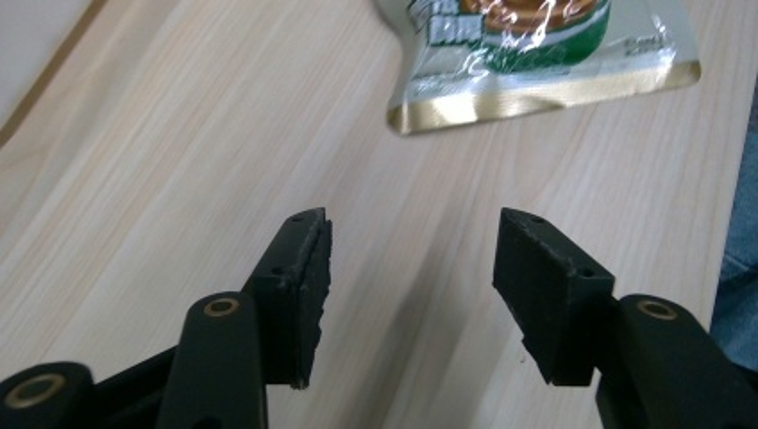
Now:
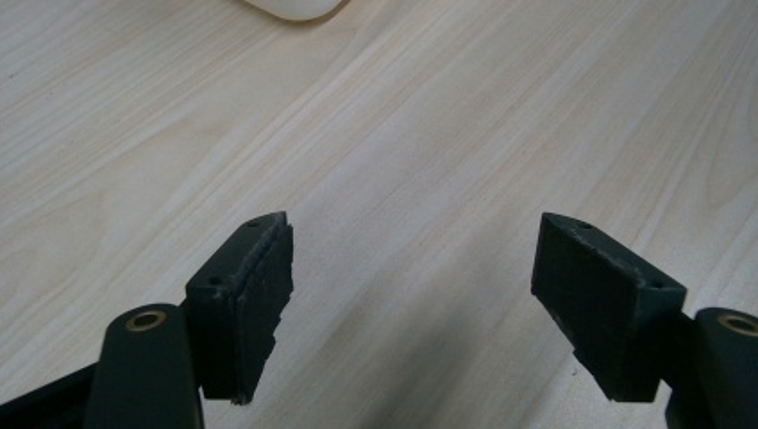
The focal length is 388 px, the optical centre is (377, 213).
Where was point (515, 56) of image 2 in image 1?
[251, 147]
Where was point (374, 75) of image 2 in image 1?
[74, 219]
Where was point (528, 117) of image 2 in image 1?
[270, 235]
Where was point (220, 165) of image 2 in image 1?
out of view
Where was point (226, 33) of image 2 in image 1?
out of view
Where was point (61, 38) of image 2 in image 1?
out of view
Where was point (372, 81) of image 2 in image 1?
[73, 228]
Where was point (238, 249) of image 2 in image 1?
on the gripper
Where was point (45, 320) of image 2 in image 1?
out of view
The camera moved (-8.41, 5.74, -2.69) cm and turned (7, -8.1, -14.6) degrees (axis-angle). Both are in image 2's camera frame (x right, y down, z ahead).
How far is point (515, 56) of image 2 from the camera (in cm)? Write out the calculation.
In image 1: (251, 147)
Lens distortion: small
With the camera's turn undone = (251, 147) rotated by (-7, 8.1, 14.6) degrees = (324, 175)
Shift in x = 324 - 515 = -191 px
Pixels from centre = 324 - 377 = -53 px
Depth = (focal length · move right - pixels from centre · move ahead) / shift = (388 · (-8.41) - (-53) · (-2.69)) / (-191) = (-3263.08 - 142.57) / (-191) = -3405.65 / (-191) = 17.8 cm
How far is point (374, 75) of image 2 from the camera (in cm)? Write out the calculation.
In image 1: (74, 219)
Lens distortion: small
With the camera's turn undone = (74, 219) rotated by (-7, 8.1, 14.6) degrees = (156, 200)
Shift in x = 156 - 374 = -218 px
Pixels from centre = 156 - 377 = -221 px
Depth = (focal length · move right - pixels from centre · move ahead) / shift = (388 · (-8.41) - (-221) · (-2.69)) / (-218) = (-3263.08 - 594.49) / (-218) = -3857.57 / (-218) = 17.7 cm
